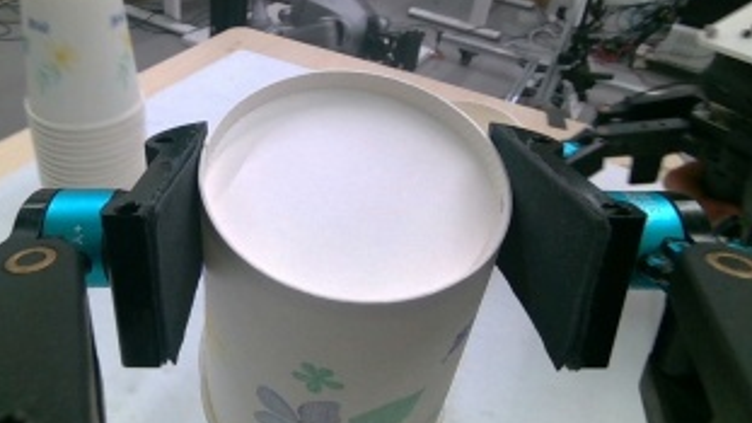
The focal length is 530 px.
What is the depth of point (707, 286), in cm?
6.2
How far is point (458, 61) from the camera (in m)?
2.35
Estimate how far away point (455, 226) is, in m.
0.09
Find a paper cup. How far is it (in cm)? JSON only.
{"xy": [349, 267], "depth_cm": 8.0}
